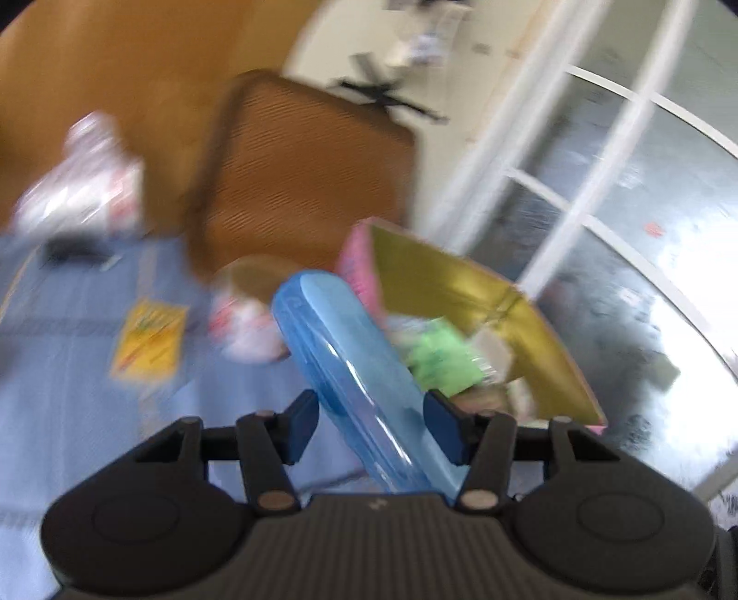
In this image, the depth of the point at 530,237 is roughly 589 millimetres.
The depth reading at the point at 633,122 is 369 millimetres.
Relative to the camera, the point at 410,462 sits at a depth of 121 millimetres.
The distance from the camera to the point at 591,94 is 446 millimetres.
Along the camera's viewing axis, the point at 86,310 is 215 millimetres out.
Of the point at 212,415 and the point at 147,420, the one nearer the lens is the point at 147,420.
